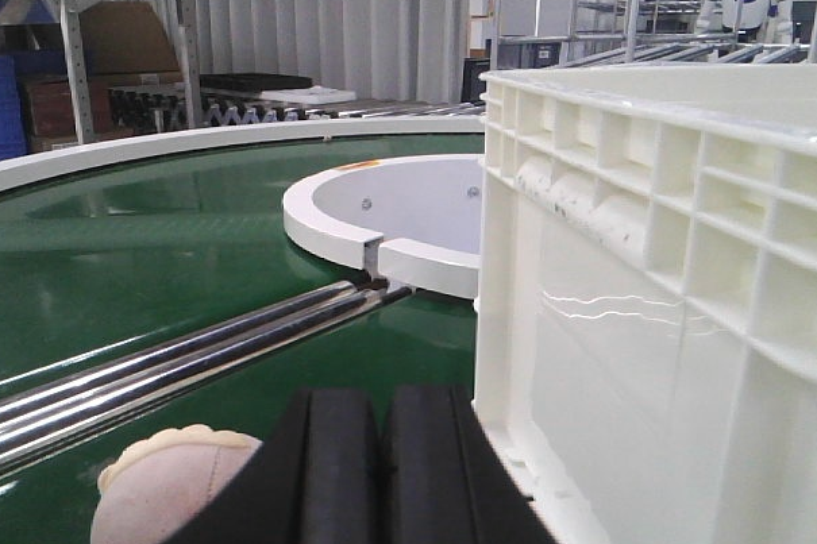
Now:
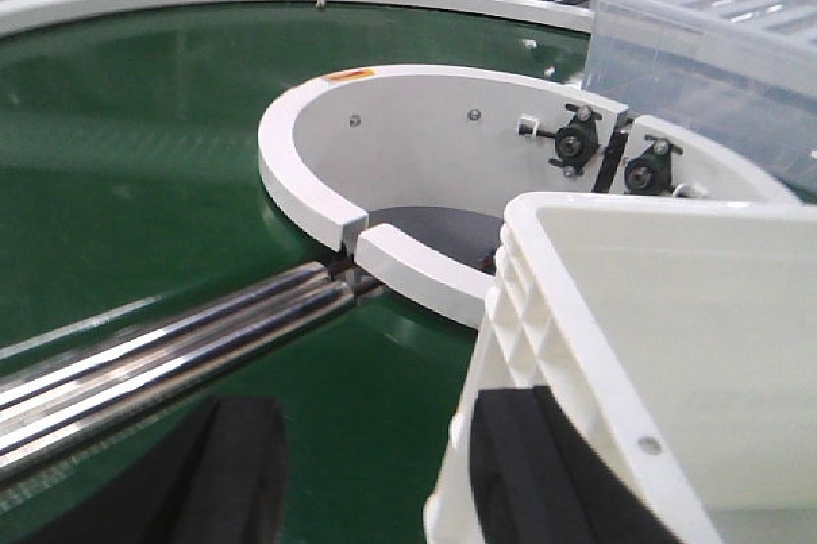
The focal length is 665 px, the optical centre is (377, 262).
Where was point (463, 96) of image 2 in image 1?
[461, 176]
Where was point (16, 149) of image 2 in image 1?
[73, 238]
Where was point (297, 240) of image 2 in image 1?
[324, 271]
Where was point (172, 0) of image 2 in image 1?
[198, 146]
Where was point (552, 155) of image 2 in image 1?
hidden
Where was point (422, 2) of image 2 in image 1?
[416, 129]
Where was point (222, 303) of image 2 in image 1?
[262, 309]
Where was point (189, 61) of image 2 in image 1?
[217, 178]
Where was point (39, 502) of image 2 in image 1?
[113, 436]
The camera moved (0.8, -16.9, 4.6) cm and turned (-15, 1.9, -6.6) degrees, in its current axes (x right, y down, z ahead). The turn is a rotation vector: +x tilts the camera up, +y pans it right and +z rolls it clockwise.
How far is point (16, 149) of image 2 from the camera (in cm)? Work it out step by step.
Match in image 1: (73, 238)
Lens distortion: small
Without the rotation = (73, 238) rotated by (15, -1.9, 6.6) degrees = (44, 17)
Disparity in y = 17 - 149 = -132 px
Pixels from centre = 17 - 262 = -245 px
Depth = (focal length · move down - pixels from centre · move ahead) / disparity = (665 · (-16.9) - (-245) · 4.6) / (-132) = (-11238.5 - (-1127)) / (-132) = -10111.5 / (-132) = 76.6 cm
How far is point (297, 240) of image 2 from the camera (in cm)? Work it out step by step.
Match in image 1: (324, 271)
Lens distortion: small
Without the rotation = (324, 271) rotated by (15, -1.9, 6.6) degrees = (309, 86)
Disparity in y = 86 - 240 = -154 px
Pixels from centre = 86 - 262 = -176 px
Depth = (focal length · move down - pixels from centre · move ahead) / disparity = (665 · (-16.9) - (-176) · 4.6) / (-154) = (-11238.5 - (-809.6)) / (-154) = -10428.9 / (-154) = 67.7 cm
